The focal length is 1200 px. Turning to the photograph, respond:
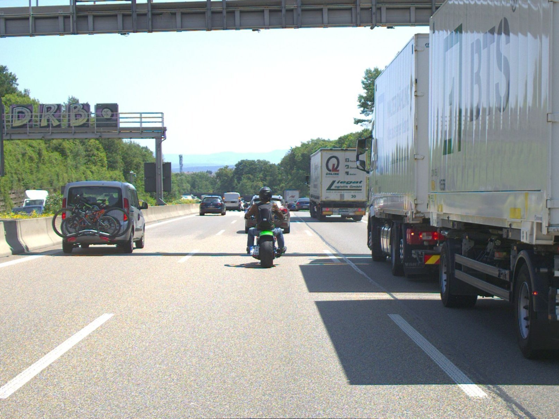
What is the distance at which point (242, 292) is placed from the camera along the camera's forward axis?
60.9 ft

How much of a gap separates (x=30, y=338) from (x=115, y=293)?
5619 mm

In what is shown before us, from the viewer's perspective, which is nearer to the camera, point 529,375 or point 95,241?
point 529,375

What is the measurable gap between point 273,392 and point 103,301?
795cm

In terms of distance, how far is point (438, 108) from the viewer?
18.0 meters

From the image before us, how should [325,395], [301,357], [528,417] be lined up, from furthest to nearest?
[301,357] > [325,395] > [528,417]

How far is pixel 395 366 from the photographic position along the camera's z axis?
10.6 m

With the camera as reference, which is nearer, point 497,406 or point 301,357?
point 497,406

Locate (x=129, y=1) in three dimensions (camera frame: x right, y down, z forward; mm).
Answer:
(-3788, -5206, 30214)

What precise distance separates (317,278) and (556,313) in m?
11.8

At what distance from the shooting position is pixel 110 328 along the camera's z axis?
535 inches

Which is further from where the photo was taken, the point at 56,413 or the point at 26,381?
the point at 26,381

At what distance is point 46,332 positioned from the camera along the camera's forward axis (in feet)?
43.1

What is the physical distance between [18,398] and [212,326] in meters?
4.95

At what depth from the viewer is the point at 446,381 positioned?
9.77 metres

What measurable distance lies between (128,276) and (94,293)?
3.71 meters

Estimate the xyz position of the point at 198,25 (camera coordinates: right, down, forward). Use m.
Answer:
(-2.06, -4.69, 30.65)

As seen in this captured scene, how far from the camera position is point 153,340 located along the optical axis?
491 inches

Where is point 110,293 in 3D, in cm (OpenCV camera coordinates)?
(-256, 126, 1817)

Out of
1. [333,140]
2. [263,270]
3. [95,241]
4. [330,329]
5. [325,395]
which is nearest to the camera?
[325,395]

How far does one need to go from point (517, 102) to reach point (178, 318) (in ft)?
17.3

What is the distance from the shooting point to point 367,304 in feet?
54.3

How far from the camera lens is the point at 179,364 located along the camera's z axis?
10.8 metres
